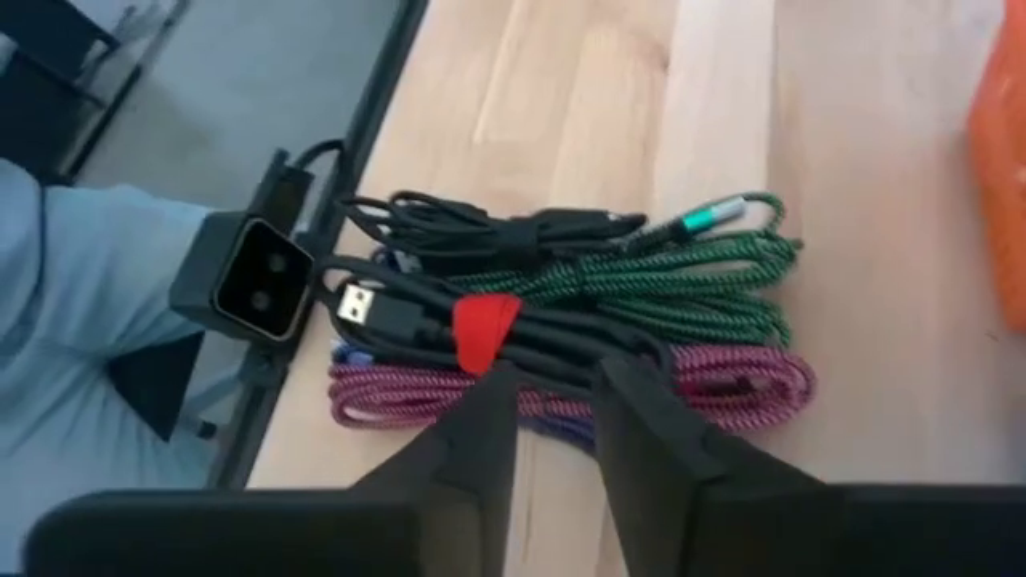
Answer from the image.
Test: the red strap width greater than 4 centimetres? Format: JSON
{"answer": false}
